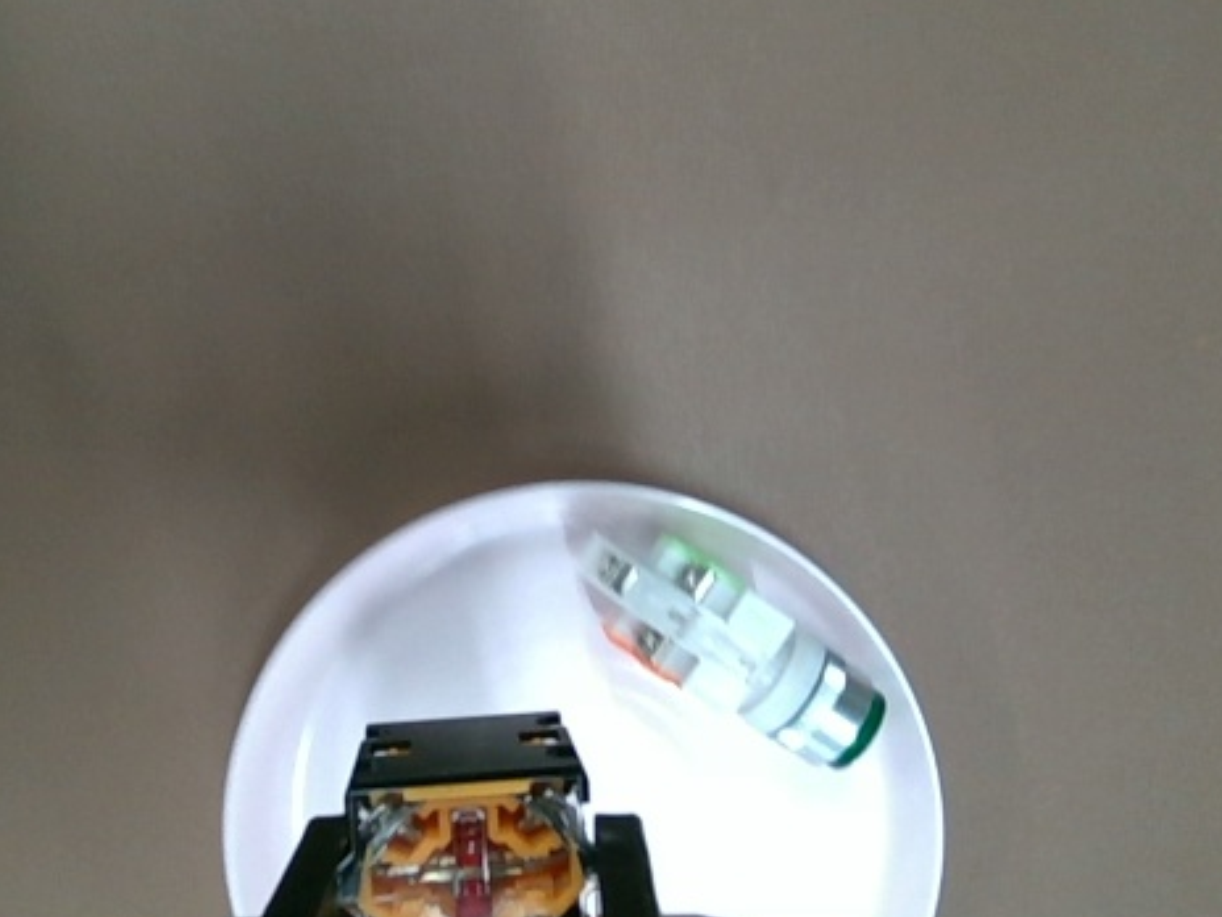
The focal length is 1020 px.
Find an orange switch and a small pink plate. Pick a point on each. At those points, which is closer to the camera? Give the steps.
Orange switch: at (472, 852), depth ≈ 14.3 cm
Small pink plate: at (383, 665), depth ≈ 27.4 cm
Compare the depths: 14.3 < 27.4
Closer to the camera: orange switch
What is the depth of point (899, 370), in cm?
27.3
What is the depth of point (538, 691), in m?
0.276
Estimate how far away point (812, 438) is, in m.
0.274
